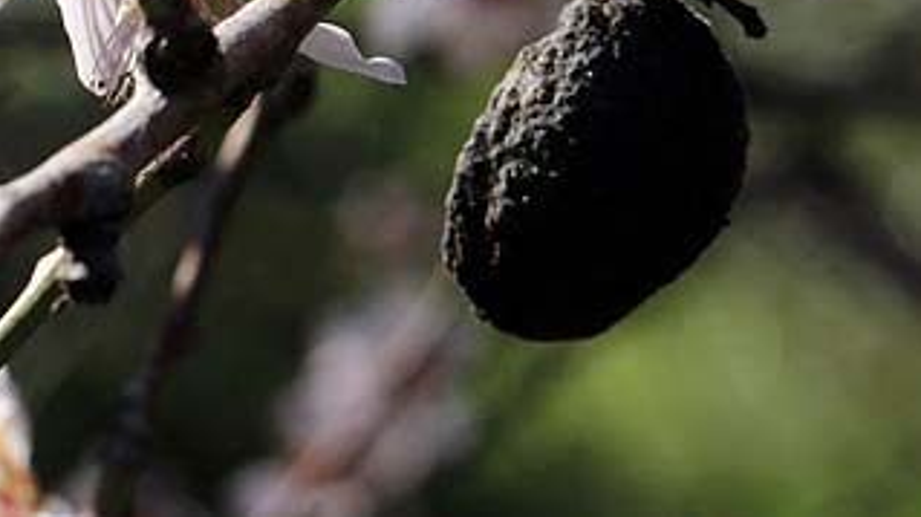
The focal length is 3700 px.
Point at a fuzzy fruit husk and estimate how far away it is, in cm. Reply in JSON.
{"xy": [596, 168], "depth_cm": 33.6}
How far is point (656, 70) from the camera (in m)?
0.34
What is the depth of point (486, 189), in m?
0.34
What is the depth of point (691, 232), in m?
0.34
